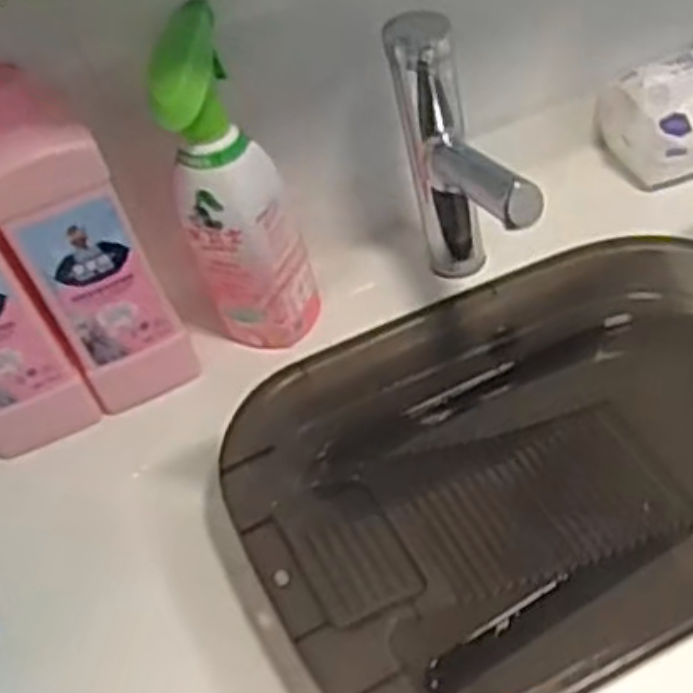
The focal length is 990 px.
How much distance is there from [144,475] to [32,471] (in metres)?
0.08

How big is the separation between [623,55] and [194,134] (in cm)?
41.8

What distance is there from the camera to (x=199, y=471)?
778 mm

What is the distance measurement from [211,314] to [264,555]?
8.63 inches

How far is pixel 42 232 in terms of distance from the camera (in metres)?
0.68

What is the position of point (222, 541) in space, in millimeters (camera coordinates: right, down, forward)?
(-91, 147, 753)

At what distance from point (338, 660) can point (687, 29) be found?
0.64m

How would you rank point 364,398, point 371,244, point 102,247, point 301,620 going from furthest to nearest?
point 371,244 → point 364,398 → point 102,247 → point 301,620

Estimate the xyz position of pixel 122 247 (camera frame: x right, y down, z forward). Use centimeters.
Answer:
(-14.3, -6.1, 70.7)

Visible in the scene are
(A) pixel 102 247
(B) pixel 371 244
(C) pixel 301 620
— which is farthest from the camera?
(B) pixel 371 244

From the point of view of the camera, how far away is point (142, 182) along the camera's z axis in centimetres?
77.4

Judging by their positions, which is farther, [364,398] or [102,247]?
[364,398]

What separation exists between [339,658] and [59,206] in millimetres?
331

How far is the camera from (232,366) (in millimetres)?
795

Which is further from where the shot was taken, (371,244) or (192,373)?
(371,244)

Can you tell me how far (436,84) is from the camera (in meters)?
0.73

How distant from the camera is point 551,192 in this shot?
907 mm

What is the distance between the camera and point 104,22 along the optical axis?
72.0cm

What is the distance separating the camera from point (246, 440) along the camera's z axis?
29.01 inches

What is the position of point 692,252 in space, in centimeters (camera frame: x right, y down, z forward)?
(28.1, -7.7, 79.0)

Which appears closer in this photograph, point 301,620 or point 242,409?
point 301,620

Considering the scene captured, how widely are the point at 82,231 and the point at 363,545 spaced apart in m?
0.27

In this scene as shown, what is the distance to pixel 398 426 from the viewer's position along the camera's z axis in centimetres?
78.0
